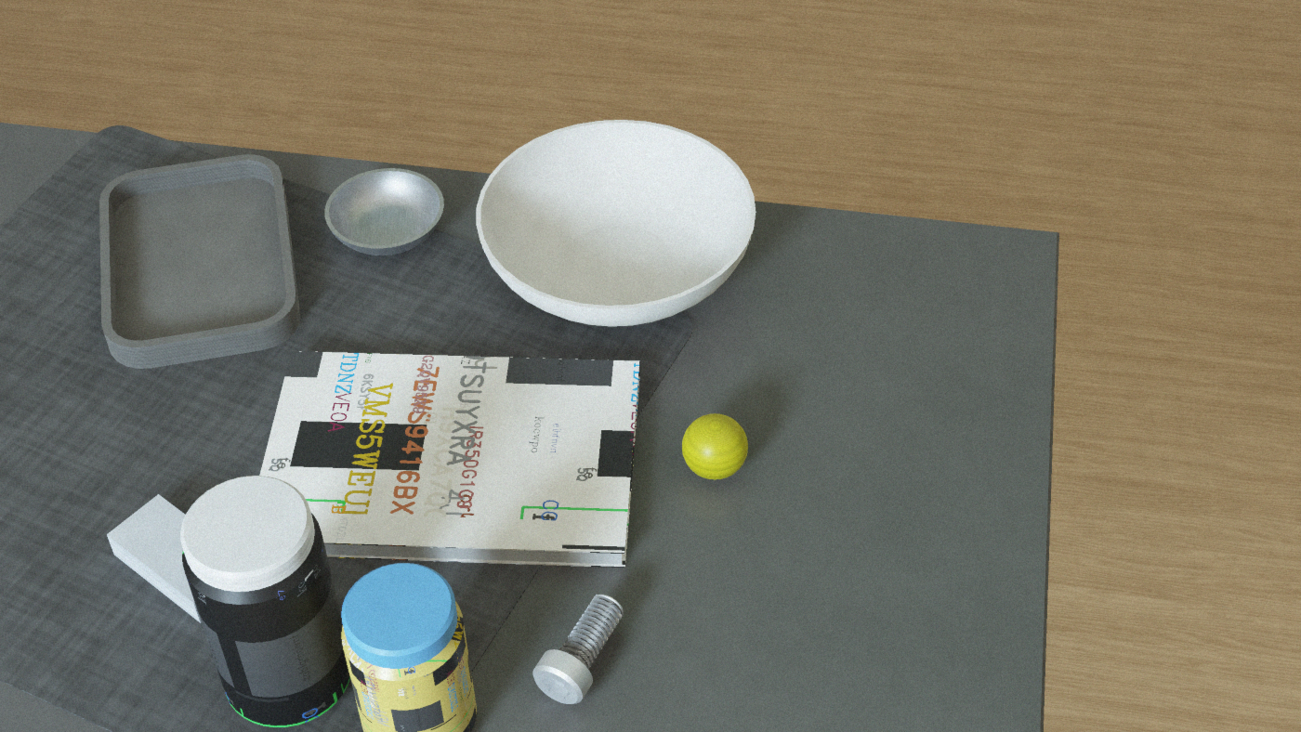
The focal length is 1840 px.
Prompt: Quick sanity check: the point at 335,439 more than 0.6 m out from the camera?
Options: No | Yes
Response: Yes

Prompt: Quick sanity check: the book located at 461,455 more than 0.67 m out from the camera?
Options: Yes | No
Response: Yes

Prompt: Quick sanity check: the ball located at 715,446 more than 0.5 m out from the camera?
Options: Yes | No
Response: Yes

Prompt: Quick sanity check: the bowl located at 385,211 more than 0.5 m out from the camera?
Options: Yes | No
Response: Yes

